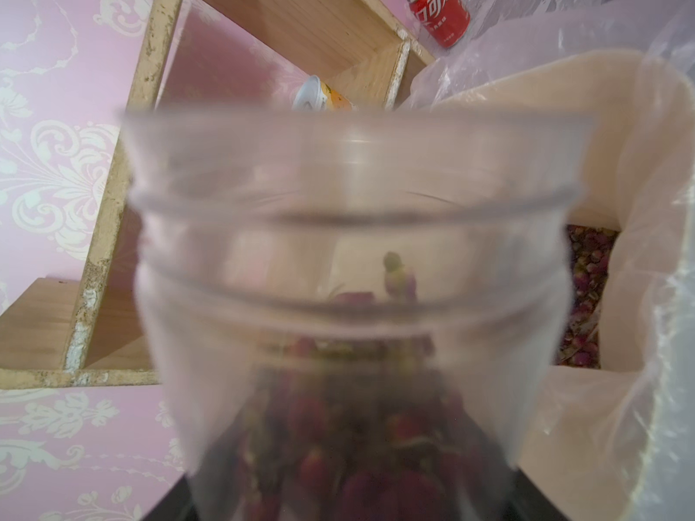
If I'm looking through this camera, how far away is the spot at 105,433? 423mm
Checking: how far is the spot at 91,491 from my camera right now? 422mm
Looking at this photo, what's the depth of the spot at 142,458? 453mm
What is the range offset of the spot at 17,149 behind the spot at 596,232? 47mm
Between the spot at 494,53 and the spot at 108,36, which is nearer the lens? the spot at 494,53
